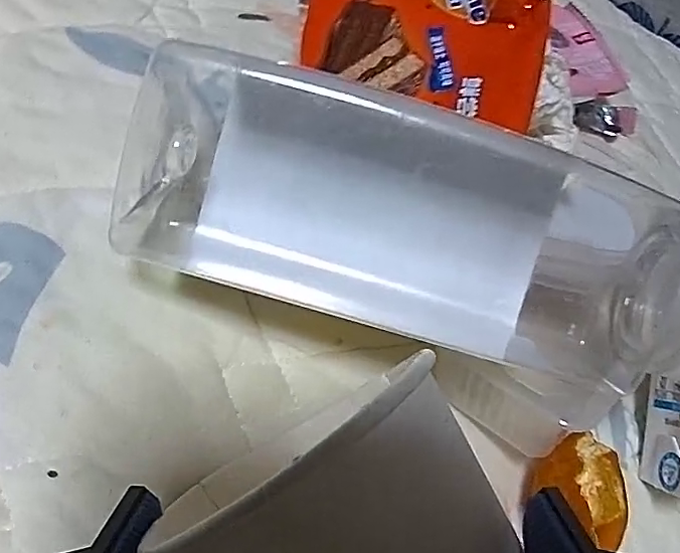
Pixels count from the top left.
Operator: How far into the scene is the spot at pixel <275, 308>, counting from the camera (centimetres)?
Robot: 17.5 centimetres
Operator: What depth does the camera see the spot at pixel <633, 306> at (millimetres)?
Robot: 150 millimetres
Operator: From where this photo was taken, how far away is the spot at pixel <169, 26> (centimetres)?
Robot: 21.5 centimetres
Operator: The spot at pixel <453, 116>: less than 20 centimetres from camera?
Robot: yes
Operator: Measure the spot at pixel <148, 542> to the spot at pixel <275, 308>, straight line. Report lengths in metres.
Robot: 0.089 metres
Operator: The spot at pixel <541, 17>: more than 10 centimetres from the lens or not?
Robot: yes
